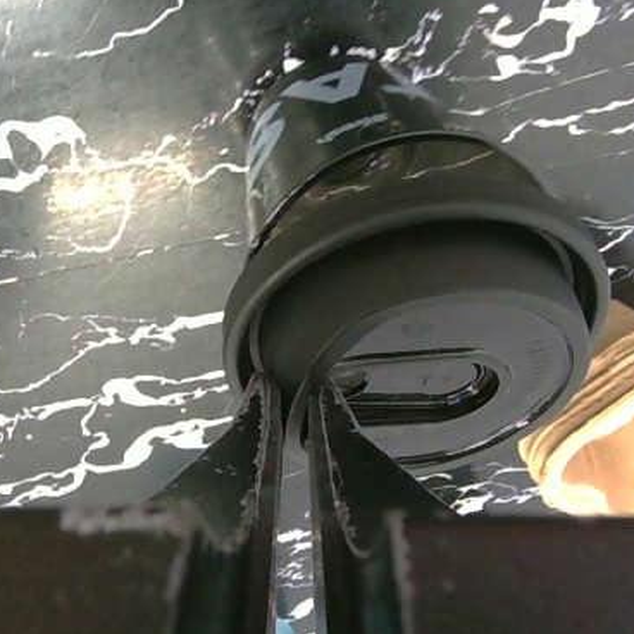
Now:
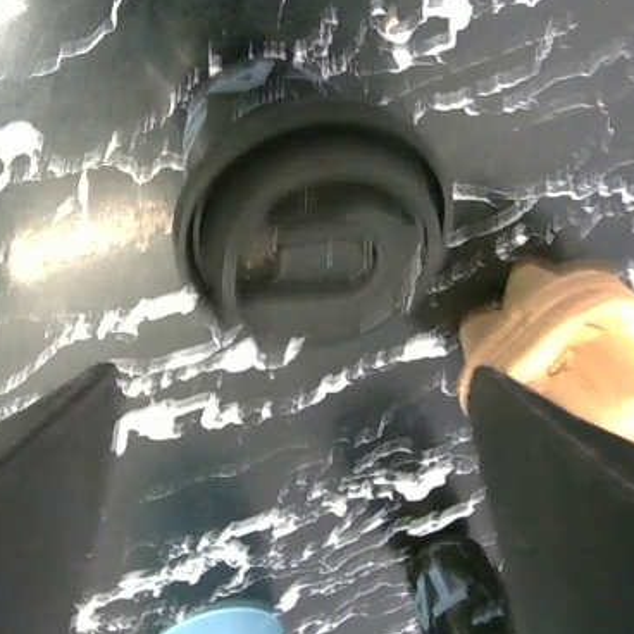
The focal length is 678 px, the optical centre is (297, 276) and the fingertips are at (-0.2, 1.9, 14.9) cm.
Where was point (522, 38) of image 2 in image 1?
out of view
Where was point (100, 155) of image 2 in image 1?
[151, 150]
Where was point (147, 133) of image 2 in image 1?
[206, 128]
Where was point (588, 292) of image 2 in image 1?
out of view
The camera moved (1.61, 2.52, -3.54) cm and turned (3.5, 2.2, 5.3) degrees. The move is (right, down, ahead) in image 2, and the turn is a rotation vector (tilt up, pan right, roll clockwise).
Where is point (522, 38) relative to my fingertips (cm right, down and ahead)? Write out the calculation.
Same point in image 1: out of view, so can't triangulate
Depth by eye ≈ 30.6 cm
Right of the camera = (x − centre x) × depth ÷ focal length = (522 − 297) × 30.6 ÷ 678 = 10.2 cm
Down from the camera = (y − centre y) × depth ÷ focal length = (38 − 276) × 30.6 ÷ 678 = -10.7 cm
From the fingertips = (right, down, depth) − fingertips = (10.2, -10.7, 30.6) − (-0.2, 1.9, 14.9) = (10.4, -12.6, 15.7) cm
Between the fingers? no
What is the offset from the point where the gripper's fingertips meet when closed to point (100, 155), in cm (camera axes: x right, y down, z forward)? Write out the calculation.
Same point in image 1: (151, 150)
Lens distortion: small
Corrected for the turn = (151, 150) rotated by (-3.5, -2.2, -5.3) degrees = (116, 207)
Parallax in y = 207 − 155 = 52 px
Pixels from centre = 207 − 276 = -69 px
Depth = (focal length × move down − pixels from centre × move ahead) ÷ parallax = (678 × 2.52 − (-69) × (-3.54)) ÷ 52 = (1708.56 − 244.26) ÷ 52 = 1464.3 ÷ 52 = 28.2 cm
Right of the camera = (x − centre x) × depth ÷ focal length = (100 − 297) × 28.2 ÷ 678 = -8.2 cm
Down from the camera = (y − centre y) × depth ÷ focal length = (155 − 276) × 28.2 ÷ 678 = -5.0 cm
From the fingertips = (right, down, depth) − fingertips = (-8.2, -5.0, 28.2) − (-0.2, 1.9, 14.9) = (-8.0, -6.9, 13.3) cm
Between the fingers? no
